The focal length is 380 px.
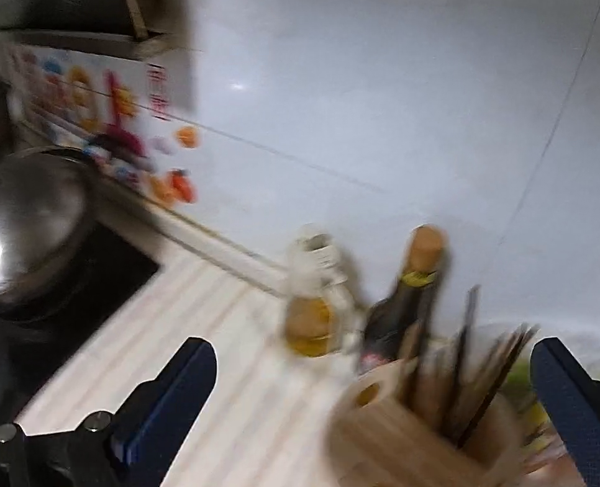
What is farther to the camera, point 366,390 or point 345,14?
point 345,14

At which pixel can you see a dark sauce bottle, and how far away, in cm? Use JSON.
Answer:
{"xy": [406, 310], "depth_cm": 37.8}

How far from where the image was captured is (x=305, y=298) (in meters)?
0.427

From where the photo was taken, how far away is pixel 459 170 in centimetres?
32.2

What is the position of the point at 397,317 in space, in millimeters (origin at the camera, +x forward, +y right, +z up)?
(387, 101, -79)

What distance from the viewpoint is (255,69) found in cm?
37.6

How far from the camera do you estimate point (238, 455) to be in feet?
1.307

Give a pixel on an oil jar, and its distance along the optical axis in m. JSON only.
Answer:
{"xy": [313, 298], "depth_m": 0.422}

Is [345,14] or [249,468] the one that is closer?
[345,14]

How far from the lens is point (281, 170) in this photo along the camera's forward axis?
44.2cm

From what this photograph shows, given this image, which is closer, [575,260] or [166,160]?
[575,260]

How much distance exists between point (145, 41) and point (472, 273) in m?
0.435

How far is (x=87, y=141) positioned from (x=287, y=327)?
469 mm

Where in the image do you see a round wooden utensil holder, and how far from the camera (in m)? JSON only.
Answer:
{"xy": [418, 465], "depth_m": 0.220}

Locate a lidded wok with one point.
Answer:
(9, 236)

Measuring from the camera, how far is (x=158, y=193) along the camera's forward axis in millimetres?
628

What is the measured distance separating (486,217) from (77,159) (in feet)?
1.970

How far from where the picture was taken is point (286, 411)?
0.444 metres

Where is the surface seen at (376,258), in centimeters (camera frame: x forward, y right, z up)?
(44.5, 9.0, -1.8)

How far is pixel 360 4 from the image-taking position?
0.277 meters

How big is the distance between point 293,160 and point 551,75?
0.282 metres
